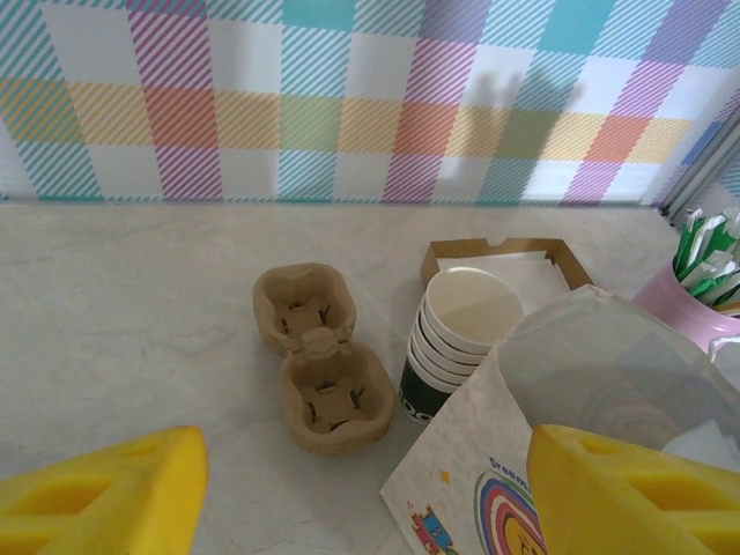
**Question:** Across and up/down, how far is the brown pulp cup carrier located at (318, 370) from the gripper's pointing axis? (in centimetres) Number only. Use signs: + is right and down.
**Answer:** (-5, 22)

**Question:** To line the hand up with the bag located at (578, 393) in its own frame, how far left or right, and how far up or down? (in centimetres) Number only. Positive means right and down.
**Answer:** (16, 16)

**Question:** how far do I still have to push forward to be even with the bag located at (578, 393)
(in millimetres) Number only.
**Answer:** 201

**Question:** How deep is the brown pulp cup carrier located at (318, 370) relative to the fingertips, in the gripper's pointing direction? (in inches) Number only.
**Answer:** 12

